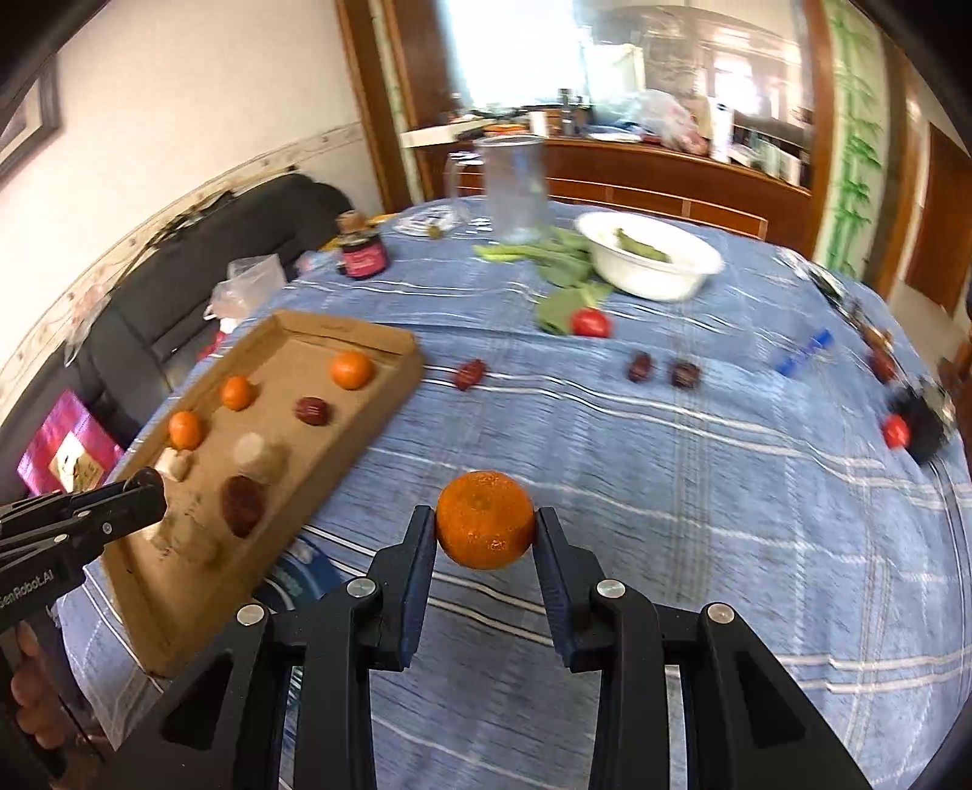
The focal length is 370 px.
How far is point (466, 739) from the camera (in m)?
0.13
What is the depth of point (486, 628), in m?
0.17
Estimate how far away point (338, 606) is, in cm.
7.0
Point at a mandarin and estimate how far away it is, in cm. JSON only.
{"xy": [485, 520], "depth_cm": 11.0}
